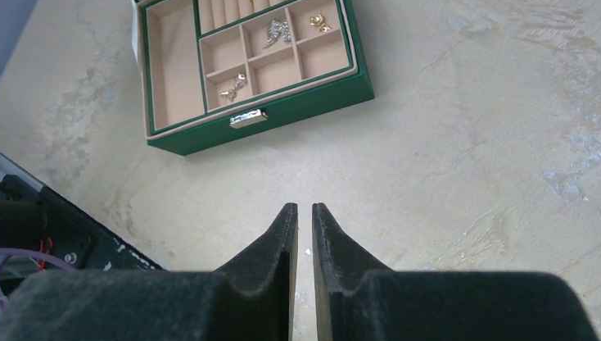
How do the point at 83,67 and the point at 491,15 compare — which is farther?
the point at 83,67

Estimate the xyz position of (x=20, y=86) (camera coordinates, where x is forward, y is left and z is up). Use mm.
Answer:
(551, 432, 129)

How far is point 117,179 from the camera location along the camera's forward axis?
0.450 metres

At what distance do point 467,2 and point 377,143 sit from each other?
0.160m

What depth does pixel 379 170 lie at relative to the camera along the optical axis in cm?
33.8

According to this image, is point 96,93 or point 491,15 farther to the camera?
point 96,93

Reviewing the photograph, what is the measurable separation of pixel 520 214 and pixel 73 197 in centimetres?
51.7

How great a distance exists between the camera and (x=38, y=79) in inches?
21.21

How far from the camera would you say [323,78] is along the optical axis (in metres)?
0.308

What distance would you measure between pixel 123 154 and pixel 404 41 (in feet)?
1.183

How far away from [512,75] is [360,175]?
6.32 inches

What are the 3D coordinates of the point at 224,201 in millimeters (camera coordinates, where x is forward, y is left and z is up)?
(391, 83, -34)

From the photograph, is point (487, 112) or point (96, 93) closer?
point (487, 112)

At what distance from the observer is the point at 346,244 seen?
97 millimetres

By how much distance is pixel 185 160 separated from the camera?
1.374 feet

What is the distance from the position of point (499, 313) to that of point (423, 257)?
30.1 centimetres

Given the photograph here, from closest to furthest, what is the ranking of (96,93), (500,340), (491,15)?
(500,340) < (491,15) < (96,93)

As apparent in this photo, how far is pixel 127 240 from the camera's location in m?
0.429

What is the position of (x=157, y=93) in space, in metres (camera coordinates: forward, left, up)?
(0.381, 0.152, 0.082)

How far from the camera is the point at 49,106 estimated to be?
1.703 feet

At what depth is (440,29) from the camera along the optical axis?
340 millimetres

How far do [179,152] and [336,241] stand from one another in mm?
340

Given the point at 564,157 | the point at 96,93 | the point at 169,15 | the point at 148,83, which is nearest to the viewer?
the point at 564,157
